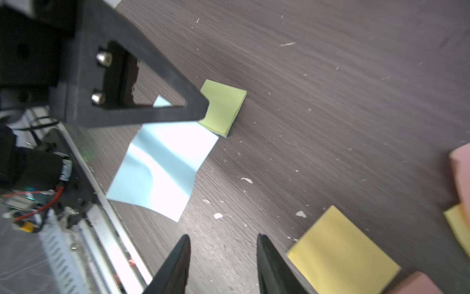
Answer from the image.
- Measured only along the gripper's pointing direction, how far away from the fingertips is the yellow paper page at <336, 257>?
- About 2 in
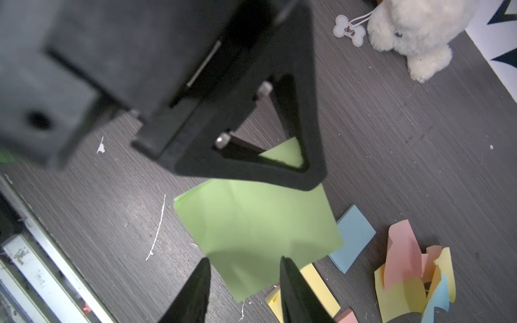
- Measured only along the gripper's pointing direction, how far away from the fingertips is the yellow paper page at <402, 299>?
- About 4 in
